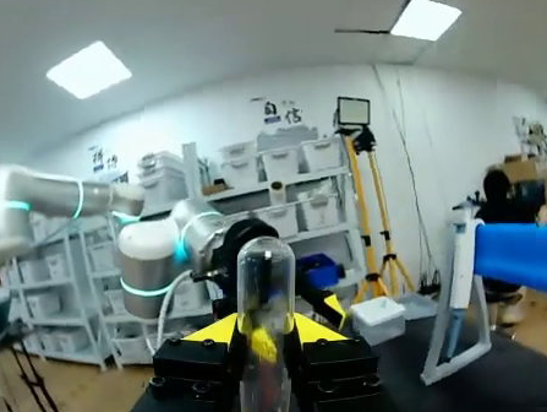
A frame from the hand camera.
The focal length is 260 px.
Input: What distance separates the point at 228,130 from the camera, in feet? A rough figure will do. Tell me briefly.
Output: I'd say 8 ft.
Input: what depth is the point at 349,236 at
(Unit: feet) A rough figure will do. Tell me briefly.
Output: Roughly 8 ft from the viewpoint.
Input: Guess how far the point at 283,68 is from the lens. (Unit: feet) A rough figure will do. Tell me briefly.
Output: Maybe 8 ft.
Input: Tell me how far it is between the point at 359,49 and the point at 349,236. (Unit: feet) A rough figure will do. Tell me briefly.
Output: Approximately 6 ft.
